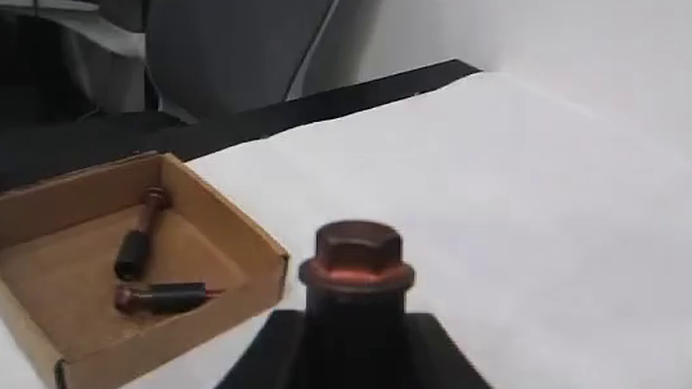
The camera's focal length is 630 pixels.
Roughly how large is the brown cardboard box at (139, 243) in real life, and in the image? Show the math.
True span: about 15.8 cm
Endpoints: (1, 316), (225, 199)
Span in the image = sqrt((225 - 1)^2 + (316 - 199)^2) = 253 px
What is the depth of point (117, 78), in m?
1.827
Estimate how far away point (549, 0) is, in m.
0.777
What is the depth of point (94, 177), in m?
0.472
